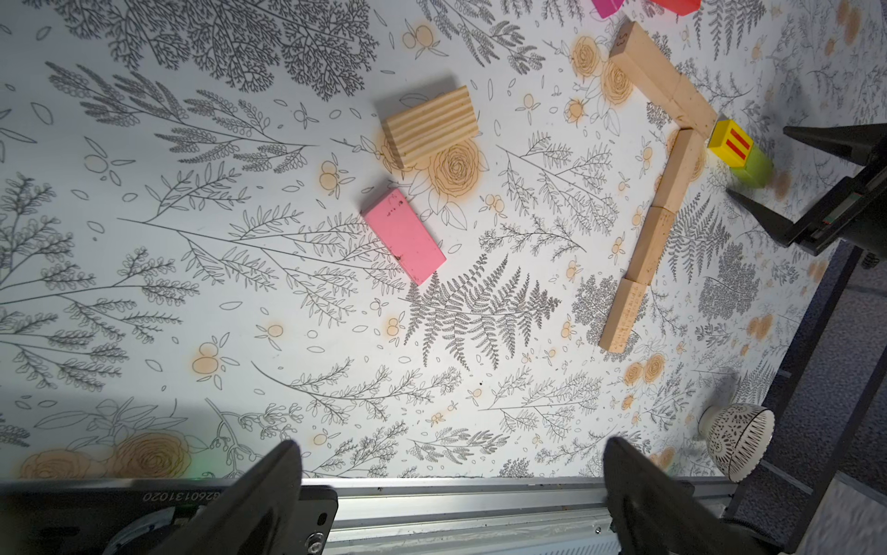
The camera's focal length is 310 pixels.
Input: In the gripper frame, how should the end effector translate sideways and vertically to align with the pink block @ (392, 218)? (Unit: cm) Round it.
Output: Left 4 centimeters; up 3 centimeters.
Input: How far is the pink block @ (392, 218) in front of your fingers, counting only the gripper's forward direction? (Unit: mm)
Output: 136 millimeters.
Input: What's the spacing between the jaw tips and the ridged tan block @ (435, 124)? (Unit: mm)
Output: 177 millimeters.
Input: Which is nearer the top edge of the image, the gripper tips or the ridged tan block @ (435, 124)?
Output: The ridged tan block @ (435, 124).
